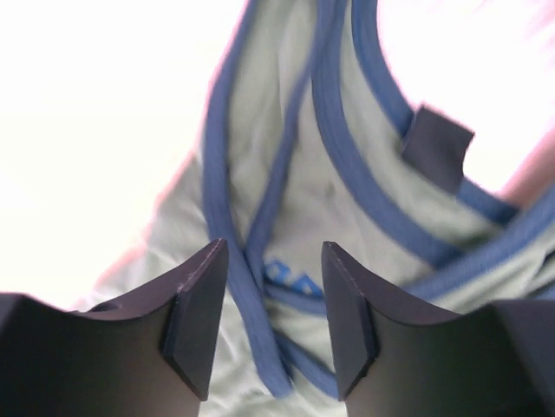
What's the depth of point x=506, y=151 in this frame? -> 18.8 centimetres
What is the true 3D distance from point x=152, y=145 to point x=416, y=168? -> 17.9 centimetres
Give the 3D distance separating point x=192, y=375 and point x=316, y=127. -> 15.9 centimetres
How far do you reckon point x=486, y=213 is from point x=125, y=169? -> 24.4 centimetres
Along the viewing direction, how far away is point x=192, y=375? -> 9.4 centimetres
